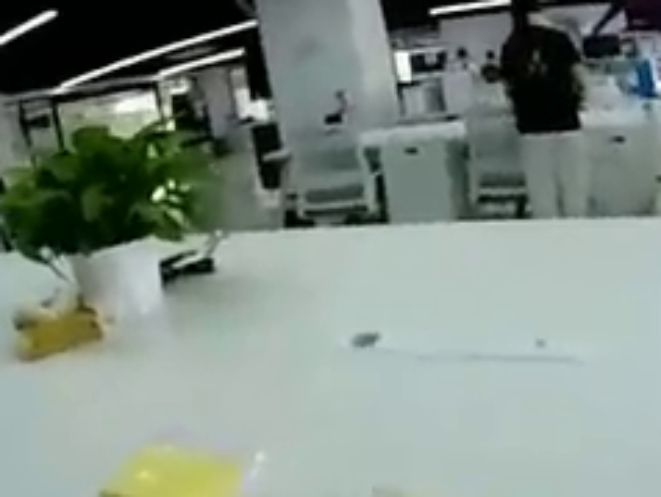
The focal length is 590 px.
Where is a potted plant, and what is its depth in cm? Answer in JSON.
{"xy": [90, 209], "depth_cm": 82.0}
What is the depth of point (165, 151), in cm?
93.8
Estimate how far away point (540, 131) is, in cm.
257.2
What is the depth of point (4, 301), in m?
1.290
